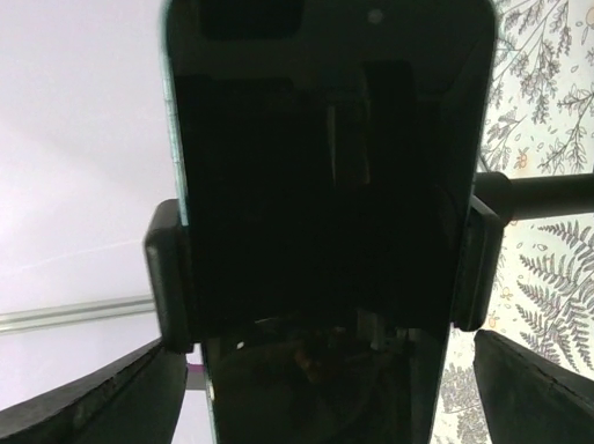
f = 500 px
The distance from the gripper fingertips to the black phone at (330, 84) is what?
That's about 8 cm.
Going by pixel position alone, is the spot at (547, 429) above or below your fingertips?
In the picture, the spot at (547, 429) is below the fingertips.
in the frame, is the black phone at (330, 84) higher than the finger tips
Yes.
